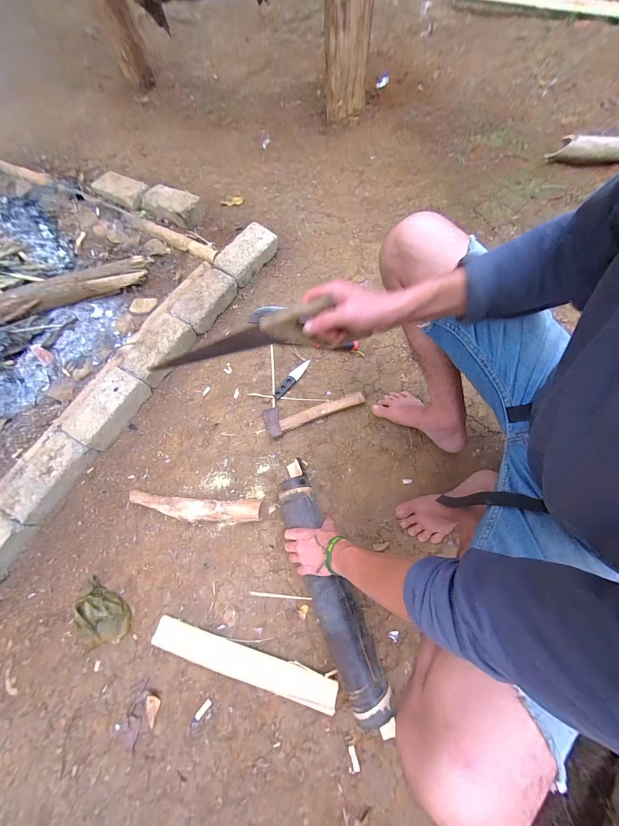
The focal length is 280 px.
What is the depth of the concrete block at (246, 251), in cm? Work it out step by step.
Opposite edges: (227, 274), (271, 231)
True size ≈ 20.5 cm
Apparent size = sqrt((271 - 227)^2 + (274 - 231)^2) = 62 px
Depth = focal length * true size / apparent size = 280 * 20.5 / 62 = 92.6 cm
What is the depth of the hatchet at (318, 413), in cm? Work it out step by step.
Opposite edges: (266, 428), (360, 392)
True size ≈ 27.1 cm
Apparent size = sqrt((360 - 266)^2 + (428 - 392)^2) = 101 px
Depth = focal length * true size / apparent size = 280 * 27.1 / 101 = 75.1 cm
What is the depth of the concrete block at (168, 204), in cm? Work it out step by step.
Opposite edges: (143, 194), (202, 217)
True size ≈ 22.8 cm
Apparent size = sqrt((202 - 143)^2 + (217 - 194)^2) = 63 px
Depth = focal length * true size / apparent size = 280 * 22.8 / 63 = 101.3 cm
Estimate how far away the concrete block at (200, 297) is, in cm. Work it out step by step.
Opposite edges: (227, 274), (186, 323)
True size ≈ 20.0 cm
Apparent size = sqrt((227 - 186)^2 + (323 - 274)^2) = 64 px
Depth = focal length * true size / apparent size = 280 * 20.0 / 64 = 87.5 cm
